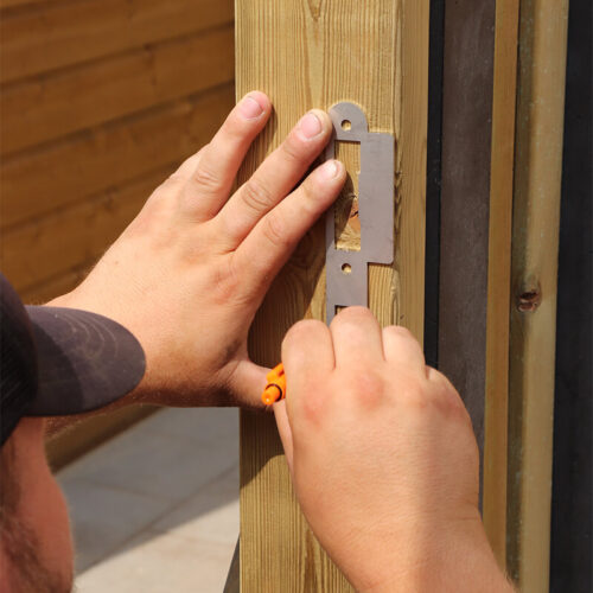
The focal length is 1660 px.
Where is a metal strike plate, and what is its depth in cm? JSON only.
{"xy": [368, 210], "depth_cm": 93.7}
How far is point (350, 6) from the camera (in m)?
0.917
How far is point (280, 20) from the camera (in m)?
0.944
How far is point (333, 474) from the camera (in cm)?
88.7
